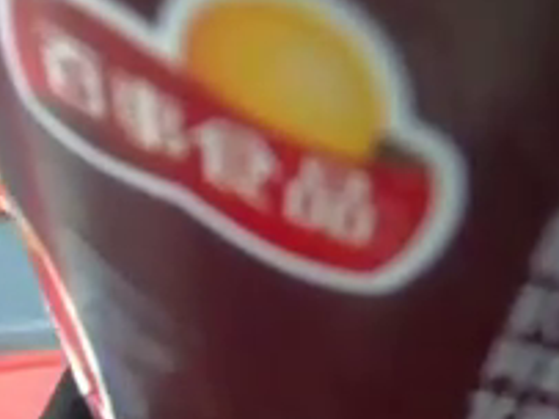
Measured from the camera, the closer of the spot at pixel [17, 403] and the spot at pixel [452, 81] is the spot at pixel [452, 81].
